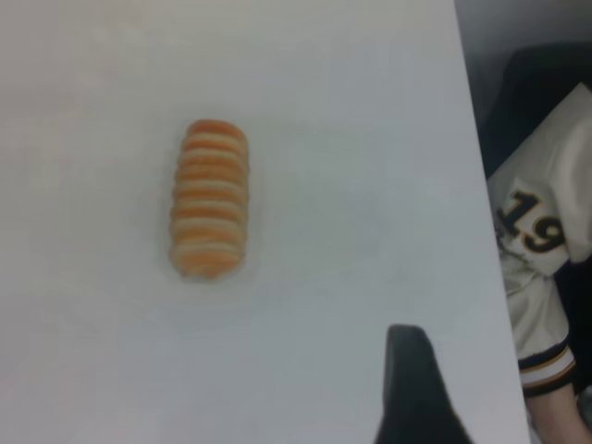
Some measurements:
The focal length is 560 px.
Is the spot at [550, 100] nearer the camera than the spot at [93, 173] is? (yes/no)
no

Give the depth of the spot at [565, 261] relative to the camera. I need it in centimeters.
65.6 cm

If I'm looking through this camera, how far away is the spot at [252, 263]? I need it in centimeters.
48.4 cm

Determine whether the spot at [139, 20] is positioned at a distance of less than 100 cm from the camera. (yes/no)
yes

